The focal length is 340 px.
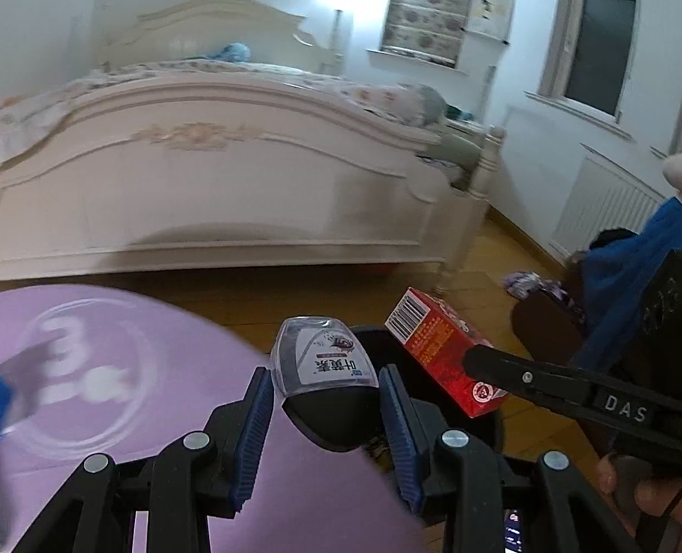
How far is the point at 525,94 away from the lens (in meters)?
1.85

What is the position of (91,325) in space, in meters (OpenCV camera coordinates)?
(-0.212, 0.040, 0.235)

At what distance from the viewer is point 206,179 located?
0.85 m

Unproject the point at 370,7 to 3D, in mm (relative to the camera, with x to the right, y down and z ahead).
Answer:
(275, -2261, 2222)

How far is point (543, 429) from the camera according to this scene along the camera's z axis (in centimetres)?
89.8

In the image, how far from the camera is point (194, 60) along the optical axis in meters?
1.91

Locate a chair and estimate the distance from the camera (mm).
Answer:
(542,321), 1108 mm

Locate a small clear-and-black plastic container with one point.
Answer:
(326,385)

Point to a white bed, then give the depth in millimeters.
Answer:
[201, 187], 854 millimeters

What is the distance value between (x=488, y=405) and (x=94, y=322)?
1.006 ft

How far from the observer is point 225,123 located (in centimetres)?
77.0

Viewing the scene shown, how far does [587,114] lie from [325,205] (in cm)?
168.8

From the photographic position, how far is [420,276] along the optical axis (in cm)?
148.0

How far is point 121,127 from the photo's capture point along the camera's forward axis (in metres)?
0.66

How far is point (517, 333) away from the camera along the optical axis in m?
1.26

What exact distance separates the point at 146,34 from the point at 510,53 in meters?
2.74

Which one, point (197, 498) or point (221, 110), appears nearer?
point (197, 498)

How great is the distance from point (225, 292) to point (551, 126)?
2.06 metres

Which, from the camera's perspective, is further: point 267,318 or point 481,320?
point 481,320

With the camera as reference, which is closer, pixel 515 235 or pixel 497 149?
pixel 497 149

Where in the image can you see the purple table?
(88,426)
